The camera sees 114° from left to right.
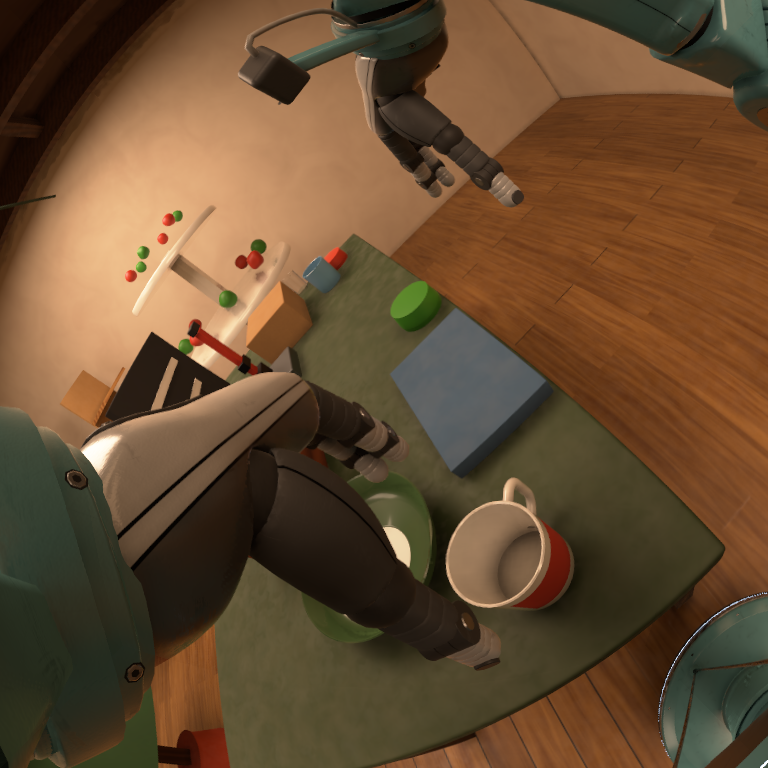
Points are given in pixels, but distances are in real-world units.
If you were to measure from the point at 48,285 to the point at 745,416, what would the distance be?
4.441 metres

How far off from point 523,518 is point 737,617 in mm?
689

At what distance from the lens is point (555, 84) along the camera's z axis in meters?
2.707

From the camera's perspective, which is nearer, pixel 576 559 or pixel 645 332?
pixel 576 559

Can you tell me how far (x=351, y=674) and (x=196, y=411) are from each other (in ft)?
1.838

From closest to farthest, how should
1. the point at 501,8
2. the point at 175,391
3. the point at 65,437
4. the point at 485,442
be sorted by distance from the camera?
the point at 485,442 < the point at 175,391 < the point at 501,8 < the point at 65,437

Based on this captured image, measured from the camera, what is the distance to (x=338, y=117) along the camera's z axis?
2537mm

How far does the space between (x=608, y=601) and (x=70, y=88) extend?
11.591ft

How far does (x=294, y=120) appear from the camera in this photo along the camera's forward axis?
96.75 inches

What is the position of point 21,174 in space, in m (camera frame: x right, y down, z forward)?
(-2.664, -1.540, 1.636)

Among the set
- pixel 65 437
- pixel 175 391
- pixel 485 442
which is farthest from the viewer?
pixel 65 437

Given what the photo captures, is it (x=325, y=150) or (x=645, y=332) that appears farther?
(x=325, y=150)

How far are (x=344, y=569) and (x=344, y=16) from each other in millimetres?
228

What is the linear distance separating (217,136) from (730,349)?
3.340m

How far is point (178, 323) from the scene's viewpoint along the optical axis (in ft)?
9.838

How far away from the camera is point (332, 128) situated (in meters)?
2.573

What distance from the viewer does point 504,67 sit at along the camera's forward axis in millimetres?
2574

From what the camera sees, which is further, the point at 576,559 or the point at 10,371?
the point at 10,371

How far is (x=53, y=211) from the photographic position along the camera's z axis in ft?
6.971

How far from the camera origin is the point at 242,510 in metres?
0.069

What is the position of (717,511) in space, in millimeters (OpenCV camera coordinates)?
(964, 369, 782)

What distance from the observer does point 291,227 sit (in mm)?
2906

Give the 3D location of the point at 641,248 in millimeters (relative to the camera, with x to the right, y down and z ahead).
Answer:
(1193, -628, 1441)
